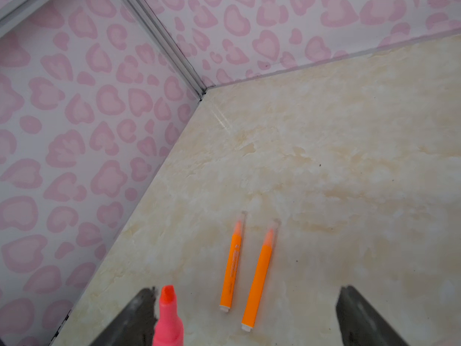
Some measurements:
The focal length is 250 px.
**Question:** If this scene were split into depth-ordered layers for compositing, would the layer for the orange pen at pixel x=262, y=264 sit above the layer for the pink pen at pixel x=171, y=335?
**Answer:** No

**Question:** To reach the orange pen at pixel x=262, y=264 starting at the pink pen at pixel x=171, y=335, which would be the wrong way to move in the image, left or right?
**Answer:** Left

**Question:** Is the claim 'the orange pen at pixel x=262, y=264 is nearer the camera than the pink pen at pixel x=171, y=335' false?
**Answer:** Yes

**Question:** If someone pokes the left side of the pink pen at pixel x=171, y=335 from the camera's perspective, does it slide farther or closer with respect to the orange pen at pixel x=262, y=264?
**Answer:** Closer

